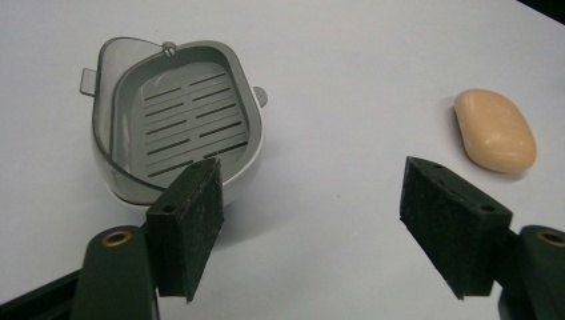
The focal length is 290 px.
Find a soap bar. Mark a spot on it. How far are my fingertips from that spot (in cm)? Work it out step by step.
Where the fingertips would meet: pixel (307, 179), depth ≈ 11.4 cm
Soap bar: pixel (499, 142), depth ≈ 22.3 cm
Forward = object depth - fingertip depth = 22.3 - 11.4 = 10.9 cm
Right of the fingertips ≈ 15.9 cm
Down from the fingertips ≈ -2.2 cm
Total distance = sqrt(forward^2 + right^2 + down^2) = sqrt(10.9^2 + 15.9^2 + (-2.2)^2) = 19.4 cm
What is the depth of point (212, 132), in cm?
17.1
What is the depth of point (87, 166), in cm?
18.7
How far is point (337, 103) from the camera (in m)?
0.26
